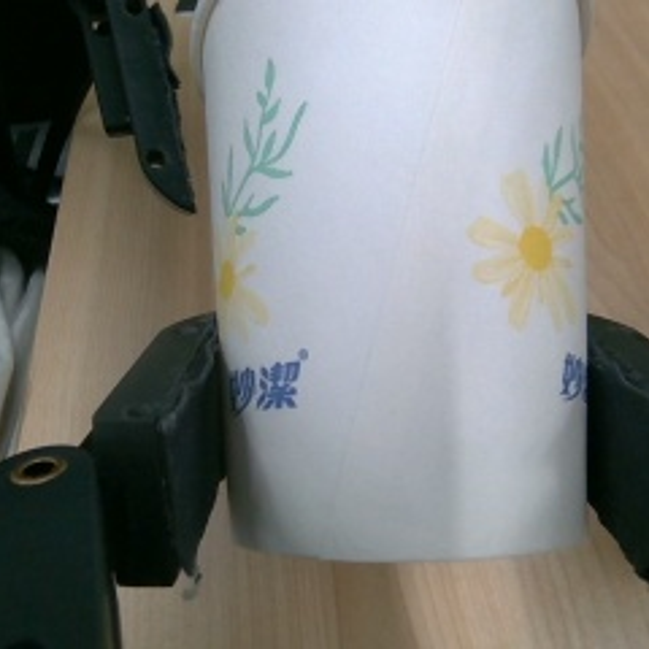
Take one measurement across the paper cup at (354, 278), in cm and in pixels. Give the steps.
Actual size ≈ 5.1 cm
Edges: (217, 282), (582, 274)
Apparent size = √((582 - 217)² + (282 - 274)²) = 365 px
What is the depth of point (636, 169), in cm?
28.2
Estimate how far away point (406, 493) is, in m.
0.07
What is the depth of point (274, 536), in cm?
7.9
